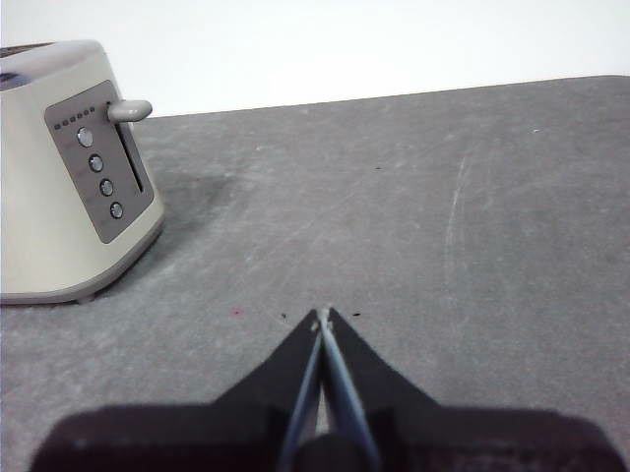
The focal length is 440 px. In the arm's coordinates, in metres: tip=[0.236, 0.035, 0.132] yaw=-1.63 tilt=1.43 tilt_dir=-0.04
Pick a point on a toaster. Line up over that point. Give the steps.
Toaster: pixel (59, 166)
Where the gripper would land: below the picture
Offset right in the picture ≈ -0.187 m
Offset up in the picture ≈ 0.202 m
Picture right, in the arm's axes = (cos(yaw), sin(yaw)) = (cos(-1.63), sin(-1.63)) = (-0.059, -0.998)
Picture up, in the arm's axes = (-sin(yaw), cos(yaw)) = (0.998, -0.059)
Move = offset right × picture right + offset up × picture up = -0.187 × (-0.059, -0.998) + 0.202 × (0.998, -0.059) = (0.213, 0.175) m
Target = tip + move = (0.236, 0.035) + (0.213, 0.175) = (0.449, 0.210) m
Length of the move = √(0.213² + 0.175²) = 0.276 m
Lined up before moving (within 0.02 m)? 0.276 ≥ 0.02, so no
